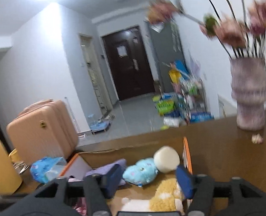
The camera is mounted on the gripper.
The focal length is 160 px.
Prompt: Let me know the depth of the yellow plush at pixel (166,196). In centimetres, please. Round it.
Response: 24 cm

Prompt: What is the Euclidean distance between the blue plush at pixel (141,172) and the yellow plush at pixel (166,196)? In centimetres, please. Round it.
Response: 12 cm

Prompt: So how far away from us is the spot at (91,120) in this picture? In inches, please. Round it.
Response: 121 in

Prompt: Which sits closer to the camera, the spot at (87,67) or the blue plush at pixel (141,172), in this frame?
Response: The blue plush at pixel (141,172)

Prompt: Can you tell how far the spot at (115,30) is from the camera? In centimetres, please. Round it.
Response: 436 cm

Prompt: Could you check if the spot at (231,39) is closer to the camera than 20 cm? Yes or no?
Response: No

